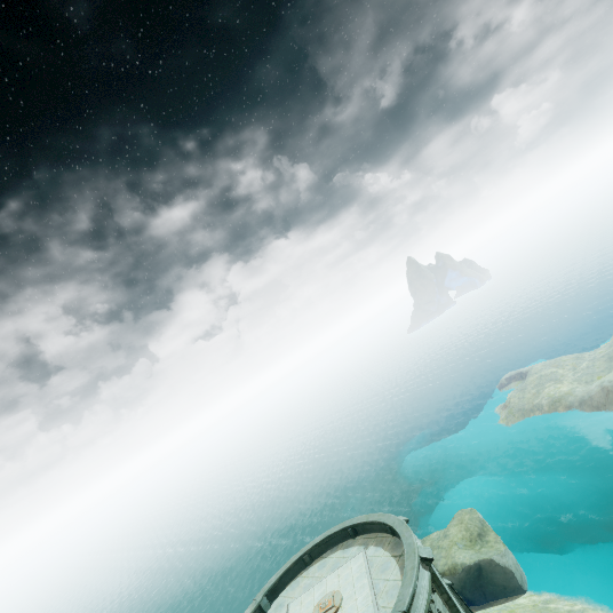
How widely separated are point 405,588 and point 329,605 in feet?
18.1

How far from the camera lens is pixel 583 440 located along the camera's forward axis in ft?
124

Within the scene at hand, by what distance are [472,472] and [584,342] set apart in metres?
49.5

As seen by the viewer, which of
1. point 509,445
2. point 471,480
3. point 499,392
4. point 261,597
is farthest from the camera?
point 499,392

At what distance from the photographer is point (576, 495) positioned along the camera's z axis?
108 ft

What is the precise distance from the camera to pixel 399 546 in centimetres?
2070

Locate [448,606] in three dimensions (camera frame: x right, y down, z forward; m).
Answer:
(7.20, 15.07, 17.77)

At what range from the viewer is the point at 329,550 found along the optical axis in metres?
25.0

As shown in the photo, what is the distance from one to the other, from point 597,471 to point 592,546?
967cm

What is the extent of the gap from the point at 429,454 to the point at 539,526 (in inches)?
930

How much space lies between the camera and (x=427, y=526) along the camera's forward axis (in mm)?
42878

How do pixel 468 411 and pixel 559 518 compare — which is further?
pixel 468 411

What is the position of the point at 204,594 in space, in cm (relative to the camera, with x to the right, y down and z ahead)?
(-2104, 6050, 7756)

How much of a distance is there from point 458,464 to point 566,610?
2933cm

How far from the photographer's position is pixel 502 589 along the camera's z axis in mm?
24883

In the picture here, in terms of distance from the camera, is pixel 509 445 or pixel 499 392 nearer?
pixel 509 445

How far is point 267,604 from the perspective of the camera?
76.5 ft

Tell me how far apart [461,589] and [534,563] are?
7.21 m

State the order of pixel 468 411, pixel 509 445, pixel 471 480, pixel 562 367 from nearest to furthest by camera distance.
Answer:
pixel 471 480
pixel 509 445
pixel 562 367
pixel 468 411

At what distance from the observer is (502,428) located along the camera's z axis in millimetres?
46959

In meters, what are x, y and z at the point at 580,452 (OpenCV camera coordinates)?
(29.37, 15.67, 37.19)

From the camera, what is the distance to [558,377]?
46536 millimetres

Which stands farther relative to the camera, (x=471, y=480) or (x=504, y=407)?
(x=504, y=407)
